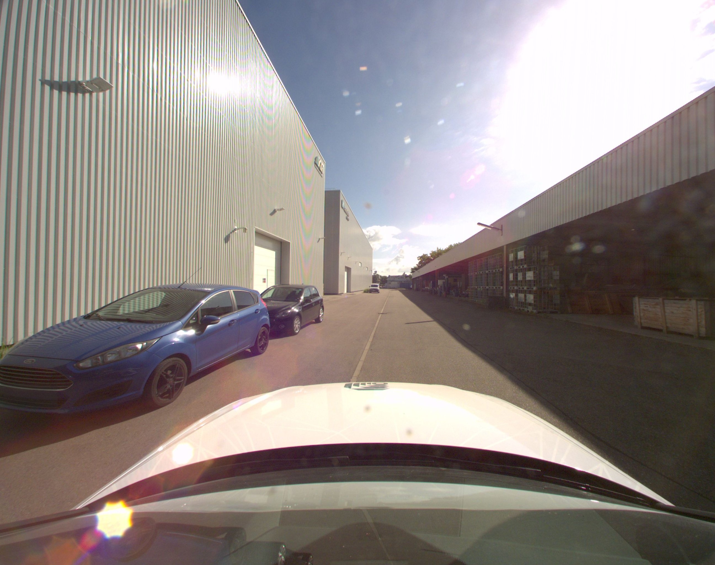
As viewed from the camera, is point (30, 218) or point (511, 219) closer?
point (30, 218)

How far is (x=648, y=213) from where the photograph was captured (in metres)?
12.3

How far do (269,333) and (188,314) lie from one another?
2308 mm

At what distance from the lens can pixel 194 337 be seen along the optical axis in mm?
3714

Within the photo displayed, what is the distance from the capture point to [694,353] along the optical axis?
5505 mm

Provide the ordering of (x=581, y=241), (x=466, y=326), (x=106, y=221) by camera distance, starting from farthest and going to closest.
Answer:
(x=581, y=241), (x=466, y=326), (x=106, y=221)

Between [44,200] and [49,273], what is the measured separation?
5.01 ft

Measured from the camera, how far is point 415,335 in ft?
26.3

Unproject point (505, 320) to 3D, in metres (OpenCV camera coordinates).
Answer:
(5.73, 1.57, 10.72)

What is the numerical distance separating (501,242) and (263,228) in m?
14.7

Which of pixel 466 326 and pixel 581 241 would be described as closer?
pixel 466 326

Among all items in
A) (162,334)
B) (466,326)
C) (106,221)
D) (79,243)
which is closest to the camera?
(162,334)

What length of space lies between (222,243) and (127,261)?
170 inches

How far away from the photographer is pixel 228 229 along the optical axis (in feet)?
39.9

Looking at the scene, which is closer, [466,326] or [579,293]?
[466,326]

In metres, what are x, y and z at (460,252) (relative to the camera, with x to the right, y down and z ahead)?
(10.08, -2.83, 27.42)

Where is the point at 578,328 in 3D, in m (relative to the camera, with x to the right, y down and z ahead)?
(7.04, 1.53, 8.71)

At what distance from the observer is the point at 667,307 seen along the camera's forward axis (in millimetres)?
7531

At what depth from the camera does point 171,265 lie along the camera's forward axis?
29.6 feet

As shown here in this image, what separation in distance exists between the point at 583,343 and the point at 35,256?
1233 cm

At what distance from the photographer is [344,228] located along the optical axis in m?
40.7

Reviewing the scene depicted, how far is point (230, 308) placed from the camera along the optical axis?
4.95 meters

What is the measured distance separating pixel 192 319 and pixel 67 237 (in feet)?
17.0
